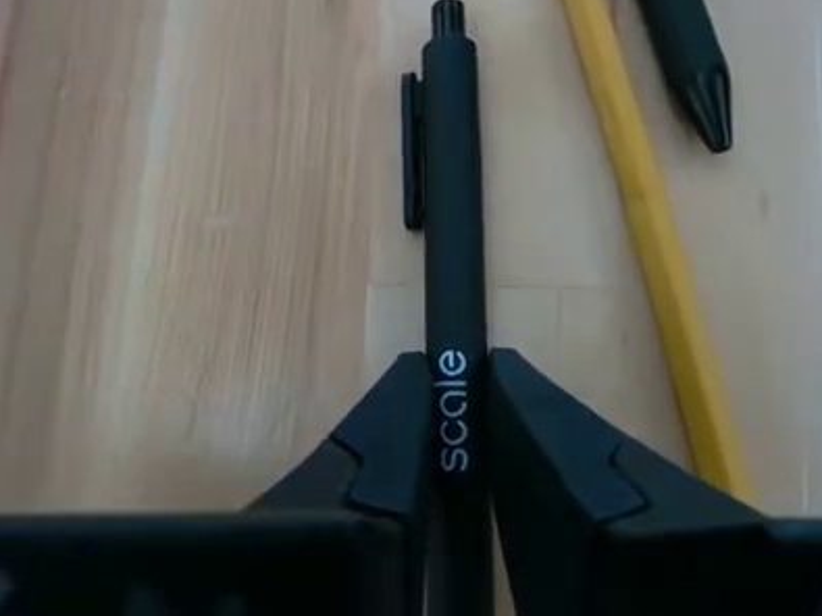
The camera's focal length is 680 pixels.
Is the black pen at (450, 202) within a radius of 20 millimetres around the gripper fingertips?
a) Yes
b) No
b)
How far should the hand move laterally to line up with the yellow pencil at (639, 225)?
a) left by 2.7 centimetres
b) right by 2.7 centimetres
b)
